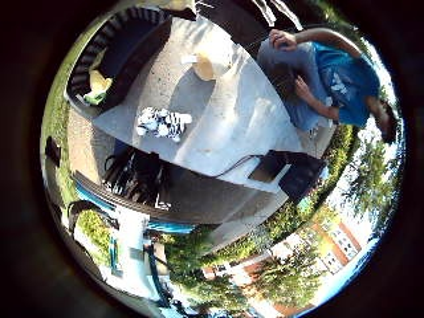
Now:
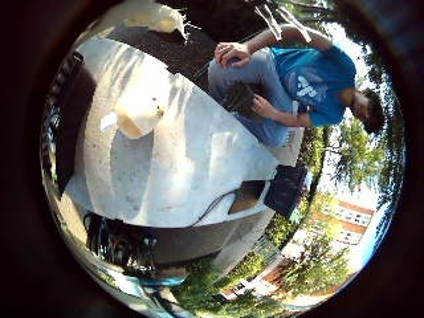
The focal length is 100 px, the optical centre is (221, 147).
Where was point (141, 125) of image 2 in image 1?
[216, 69]
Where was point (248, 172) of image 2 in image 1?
[275, 144]
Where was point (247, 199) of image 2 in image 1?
[266, 171]
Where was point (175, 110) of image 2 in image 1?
[234, 70]
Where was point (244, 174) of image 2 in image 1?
[272, 144]
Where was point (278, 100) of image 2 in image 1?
[315, 89]
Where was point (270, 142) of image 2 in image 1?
[300, 125]
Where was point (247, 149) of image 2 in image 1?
[280, 121]
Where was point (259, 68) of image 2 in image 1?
[302, 56]
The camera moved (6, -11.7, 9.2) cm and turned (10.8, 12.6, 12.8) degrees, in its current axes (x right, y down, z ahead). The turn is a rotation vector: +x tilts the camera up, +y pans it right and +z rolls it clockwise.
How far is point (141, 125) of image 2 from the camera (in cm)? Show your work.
Same point in image 1: (216, 69)
Lens distortion: too large to triangulate
Depth ≈ 18.0 cm
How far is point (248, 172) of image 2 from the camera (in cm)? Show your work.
Same point in image 1: (275, 144)
Lens distortion: too large to triangulate
Depth ≈ 60.7 cm
